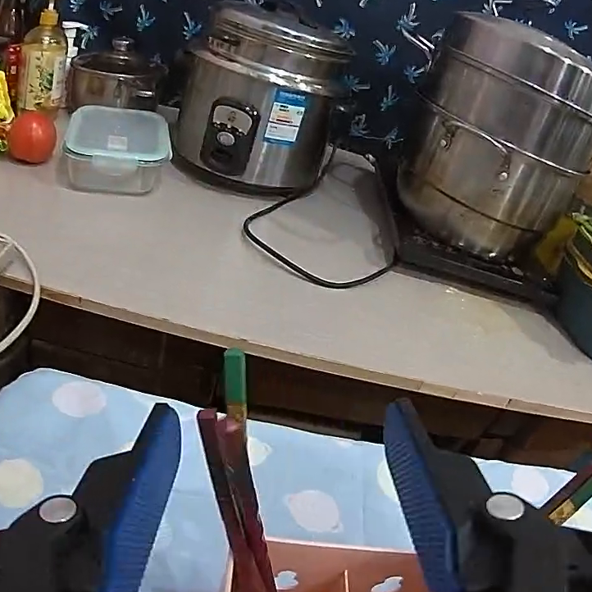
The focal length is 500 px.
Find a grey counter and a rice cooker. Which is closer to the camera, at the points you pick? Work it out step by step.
Grey counter: at (157, 253), depth ≈ 56.2 cm
Rice cooker: at (255, 98), depth ≈ 64.9 cm
Comparison: 56.2 < 64.9
Closer to the camera: grey counter
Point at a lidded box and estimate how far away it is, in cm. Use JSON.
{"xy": [114, 149], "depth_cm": 60.7}
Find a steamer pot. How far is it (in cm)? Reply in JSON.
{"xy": [501, 141], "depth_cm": 57.4}
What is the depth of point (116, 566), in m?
0.067
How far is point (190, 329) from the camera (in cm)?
47.9
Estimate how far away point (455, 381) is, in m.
0.515
